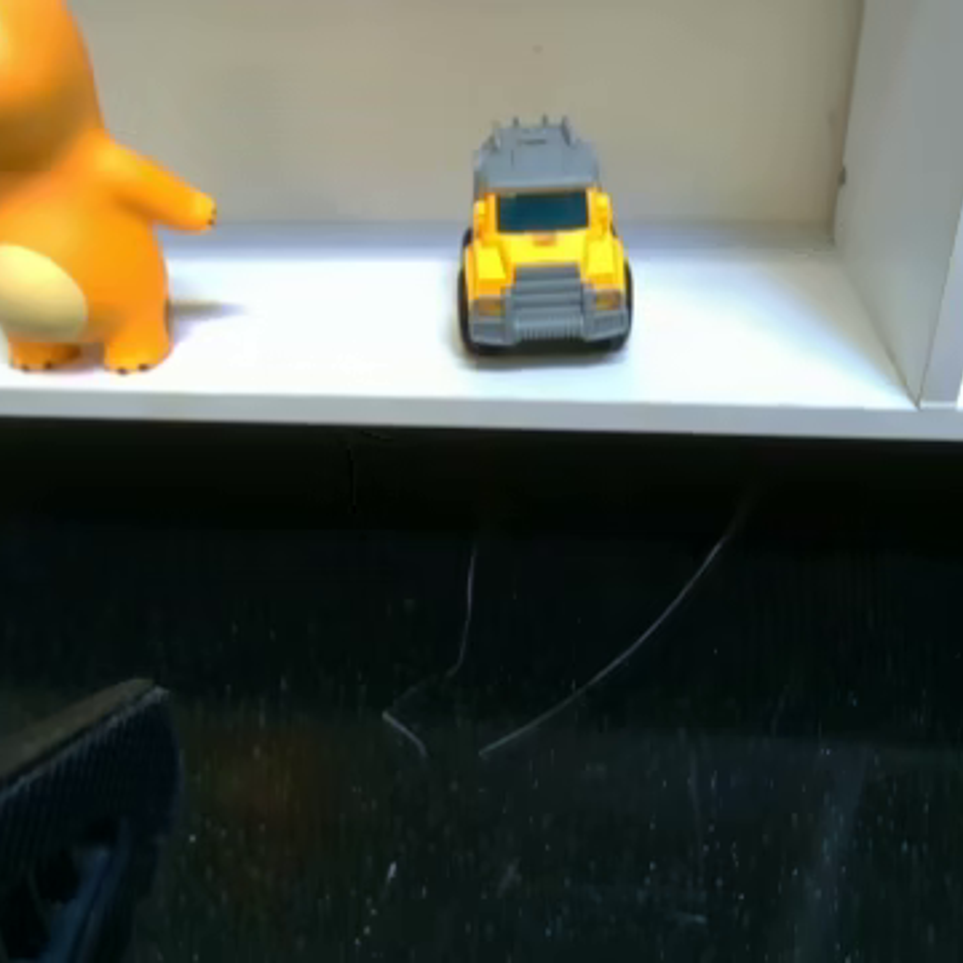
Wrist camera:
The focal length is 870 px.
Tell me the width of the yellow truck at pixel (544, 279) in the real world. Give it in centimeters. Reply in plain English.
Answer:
5.5 cm or so.
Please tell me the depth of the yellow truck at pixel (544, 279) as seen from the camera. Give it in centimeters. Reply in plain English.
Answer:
29.5 cm.
